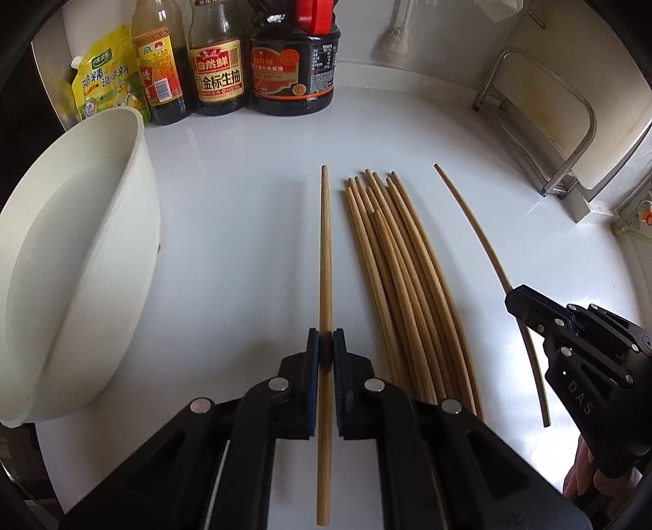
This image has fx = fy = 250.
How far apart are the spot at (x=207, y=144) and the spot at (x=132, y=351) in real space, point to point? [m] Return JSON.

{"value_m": 0.211}

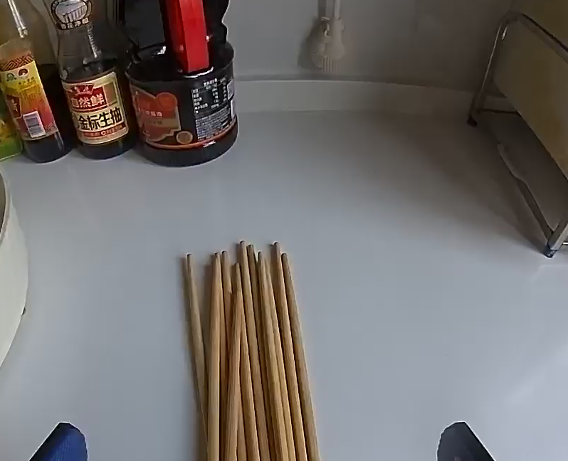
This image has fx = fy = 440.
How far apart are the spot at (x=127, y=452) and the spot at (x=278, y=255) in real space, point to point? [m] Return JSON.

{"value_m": 0.184}

